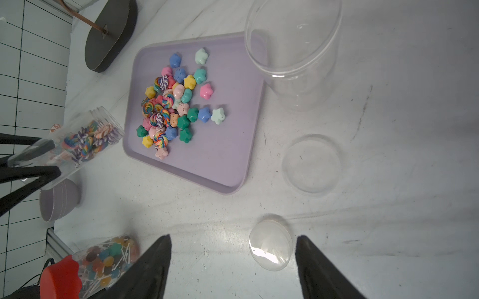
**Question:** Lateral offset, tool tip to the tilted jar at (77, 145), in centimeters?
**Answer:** Left by 21.3 centimeters

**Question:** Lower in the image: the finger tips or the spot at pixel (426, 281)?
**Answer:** The spot at pixel (426, 281)

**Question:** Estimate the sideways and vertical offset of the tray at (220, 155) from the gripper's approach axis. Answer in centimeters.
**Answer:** Left by 2.2 centimeters / down by 4.0 centimeters

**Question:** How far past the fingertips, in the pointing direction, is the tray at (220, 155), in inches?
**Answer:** 6.8 inches

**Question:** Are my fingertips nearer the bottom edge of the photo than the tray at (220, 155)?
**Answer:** Yes

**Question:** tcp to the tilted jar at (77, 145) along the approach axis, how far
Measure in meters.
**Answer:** 0.142 meters

